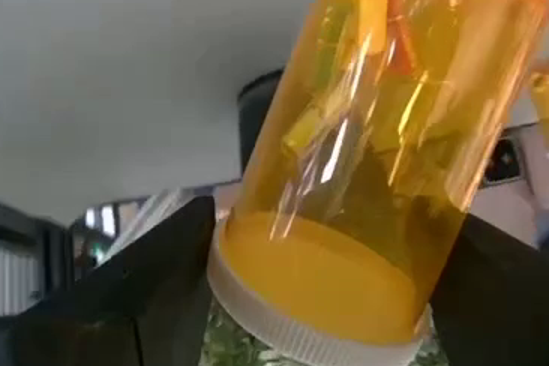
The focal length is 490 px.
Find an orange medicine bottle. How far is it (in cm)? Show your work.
Location: (396, 144)
Opposite edges: (270, 110), (473, 192)
Size in pixels = √((473 − 270)² + (192 − 110)²) = 219 px
Real size ≈ 3.6 cm
Distance from the camera = focal length × real size / size in pixels = 490 × 3.6 / 219 = 8.1 cm
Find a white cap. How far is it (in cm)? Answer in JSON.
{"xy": [311, 299], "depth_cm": 7.5}
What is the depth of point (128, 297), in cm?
6.3
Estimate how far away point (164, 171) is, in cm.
38.9
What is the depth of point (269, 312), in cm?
7.6
